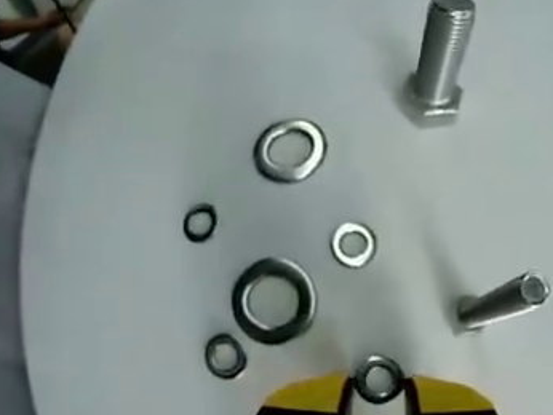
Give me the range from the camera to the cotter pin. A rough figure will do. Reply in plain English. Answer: There isn't a cotter pin in this view.
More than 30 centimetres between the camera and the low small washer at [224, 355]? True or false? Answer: False.
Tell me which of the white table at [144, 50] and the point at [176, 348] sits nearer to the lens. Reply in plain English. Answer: I'd say the point at [176, 348].
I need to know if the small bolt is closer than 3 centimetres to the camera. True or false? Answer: False.
